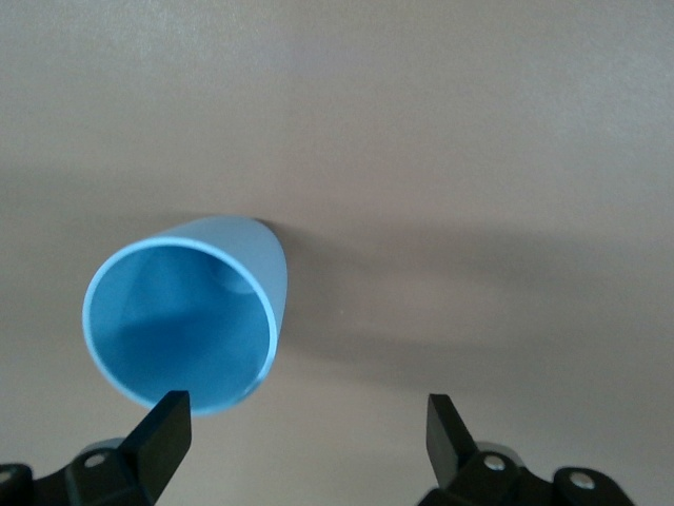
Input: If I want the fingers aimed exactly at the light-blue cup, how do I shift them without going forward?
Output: Left 0.08 meters, up 0.02 meters
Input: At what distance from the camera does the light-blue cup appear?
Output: Approx. 0.23 meters
